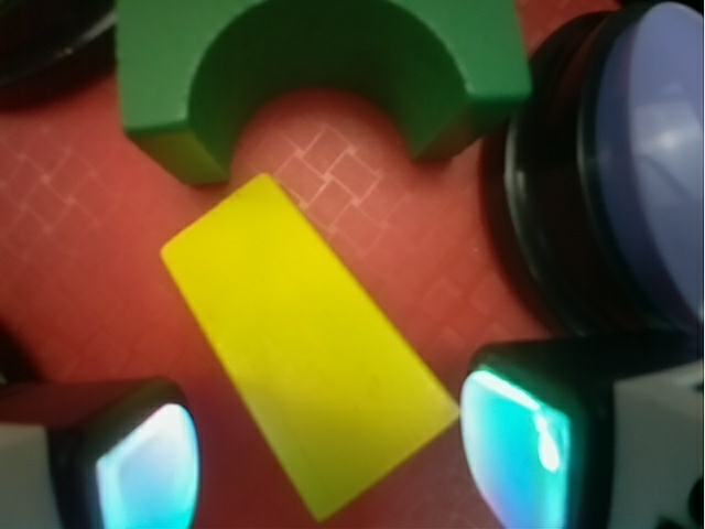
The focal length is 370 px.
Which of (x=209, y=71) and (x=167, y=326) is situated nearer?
(x=209, y=71)

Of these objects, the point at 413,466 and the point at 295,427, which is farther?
the point at 413,466

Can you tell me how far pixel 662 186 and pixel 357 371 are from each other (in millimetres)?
58

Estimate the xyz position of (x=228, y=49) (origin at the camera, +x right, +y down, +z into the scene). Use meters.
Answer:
(-0.017, -0.034, 0.055)

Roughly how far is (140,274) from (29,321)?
28mm

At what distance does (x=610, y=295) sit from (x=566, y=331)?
0.016 metres

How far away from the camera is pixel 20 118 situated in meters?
0.077

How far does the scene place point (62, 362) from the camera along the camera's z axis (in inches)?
3.02

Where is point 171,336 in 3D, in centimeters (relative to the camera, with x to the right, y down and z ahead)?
(-3.6, 1.5, 7.8)

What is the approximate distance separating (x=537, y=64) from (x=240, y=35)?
0.061m

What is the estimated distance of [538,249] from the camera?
0.232 feet

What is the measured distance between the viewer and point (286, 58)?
0.220 feet

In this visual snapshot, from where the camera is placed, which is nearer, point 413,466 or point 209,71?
point 209,71

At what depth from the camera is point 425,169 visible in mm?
82

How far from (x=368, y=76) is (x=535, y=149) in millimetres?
36

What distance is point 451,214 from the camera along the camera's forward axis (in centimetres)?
8.2

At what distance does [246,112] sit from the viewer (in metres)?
0.076

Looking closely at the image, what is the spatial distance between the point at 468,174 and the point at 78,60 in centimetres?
8.9

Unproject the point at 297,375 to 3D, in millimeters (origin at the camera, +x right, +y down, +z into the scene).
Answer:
(-6, 18, 63)

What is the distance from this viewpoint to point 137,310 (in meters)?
0.078

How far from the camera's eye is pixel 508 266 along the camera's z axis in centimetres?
8.0
